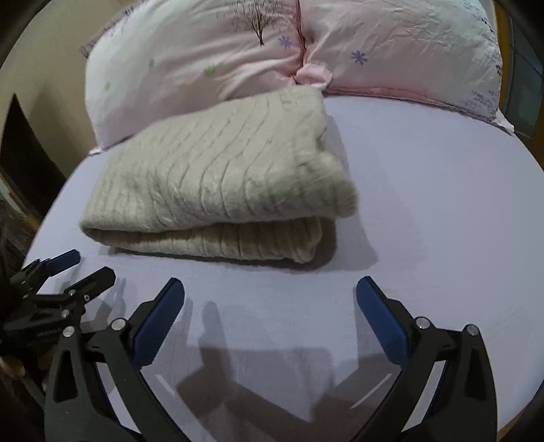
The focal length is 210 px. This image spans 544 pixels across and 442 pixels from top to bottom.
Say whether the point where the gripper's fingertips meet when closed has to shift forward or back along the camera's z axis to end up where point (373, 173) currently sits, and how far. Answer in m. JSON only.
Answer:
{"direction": "forward", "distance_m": 0.026}

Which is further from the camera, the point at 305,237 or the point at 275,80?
the point at 275,80

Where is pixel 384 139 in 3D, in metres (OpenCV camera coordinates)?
(0.119, -0.090, 0.184)

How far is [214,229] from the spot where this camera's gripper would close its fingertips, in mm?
50

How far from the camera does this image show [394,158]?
163 mm

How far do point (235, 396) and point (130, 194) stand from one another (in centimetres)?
15.9

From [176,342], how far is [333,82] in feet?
1.24

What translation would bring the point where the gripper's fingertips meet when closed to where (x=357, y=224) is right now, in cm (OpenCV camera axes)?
(5.6, -3.6, 0.1)

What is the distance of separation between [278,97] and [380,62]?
0.21 m

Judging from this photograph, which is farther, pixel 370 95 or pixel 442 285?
pixel 370 95

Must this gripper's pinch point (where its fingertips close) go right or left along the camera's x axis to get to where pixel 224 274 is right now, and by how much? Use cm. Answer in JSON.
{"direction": "left", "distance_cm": 3.1}

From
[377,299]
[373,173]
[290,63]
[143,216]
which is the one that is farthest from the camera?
[290,63]

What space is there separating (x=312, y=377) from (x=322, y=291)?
4.9 cm

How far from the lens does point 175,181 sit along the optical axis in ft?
0.34

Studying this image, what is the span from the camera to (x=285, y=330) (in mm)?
101

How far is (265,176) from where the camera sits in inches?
3.22

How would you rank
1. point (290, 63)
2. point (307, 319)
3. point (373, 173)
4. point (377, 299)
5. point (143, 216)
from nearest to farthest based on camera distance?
point (377, 299) → point (307, 319) → point (143, 216) → point (373, 173) → point (290, 63)

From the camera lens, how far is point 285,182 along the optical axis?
0.08m

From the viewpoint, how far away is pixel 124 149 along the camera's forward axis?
164 mm

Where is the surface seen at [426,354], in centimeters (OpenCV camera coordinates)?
(5.0, 4.2, 4.3)

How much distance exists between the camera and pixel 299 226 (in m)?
0.11

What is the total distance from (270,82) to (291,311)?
0.32 m

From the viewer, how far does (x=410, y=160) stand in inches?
6.23

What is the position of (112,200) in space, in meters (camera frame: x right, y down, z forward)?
(-0.137, -0.020, 0.141)

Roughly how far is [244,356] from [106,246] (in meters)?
0.18

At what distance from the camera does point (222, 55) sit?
243mm
